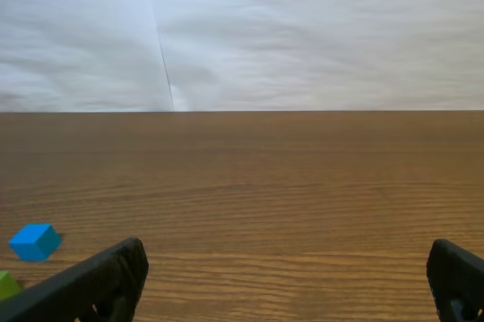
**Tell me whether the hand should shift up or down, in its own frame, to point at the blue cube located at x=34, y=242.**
Go down.

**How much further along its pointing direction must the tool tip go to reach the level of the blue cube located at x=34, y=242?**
The blue cube located at x=34, y=242: 0.143 meters.

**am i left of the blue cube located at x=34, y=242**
No

